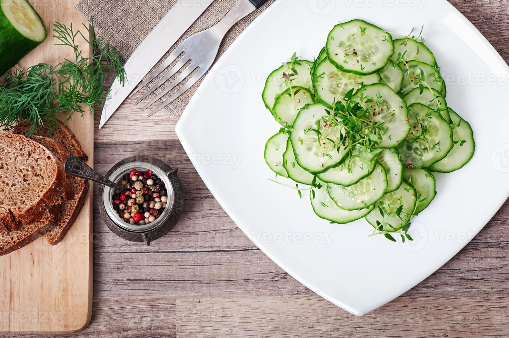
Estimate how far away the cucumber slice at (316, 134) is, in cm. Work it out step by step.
Edges: (316, 103), (316, 174)
Real size ≈ 5.1 cm
Size in pixels = 174 - 103 = 71 px
Focal length ≈ 890 px
Distance = focal length × real size / size in pixels = 890 × 5.1 / 71 = 63.9 cm
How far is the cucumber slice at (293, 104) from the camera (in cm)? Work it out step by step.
Edges: (308, 89), (277, 122)
Real size ≈ 3.4 cm
Size in pixels = √((308 - 277)² + (122 - 89)²) = 45 px
Distance = focal length × real size / size in pixels = 890 × 3.4 / 45 = 67.2 cm
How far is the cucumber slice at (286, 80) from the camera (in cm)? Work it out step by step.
Edges: (262, 93), (312, 65)
Real size ≈ 4.4 cm
Size in pixels = √((312 - 262)² + (93 - 65)²) = 57 px
Distance = focal length × real size / size in pixels = 890 × 4.4 / 57 = 68.7 cm
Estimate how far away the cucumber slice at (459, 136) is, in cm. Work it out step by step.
Edges: (451, 109), (432, 171)
Real size ≈ 5.0 cm
Size in pixels = √((451 - 432)² + (171 - 109)²) = 65 px
Distance = focal length × real size / size in pixels = 890 × 5.0 / 65 = 68.5 cm
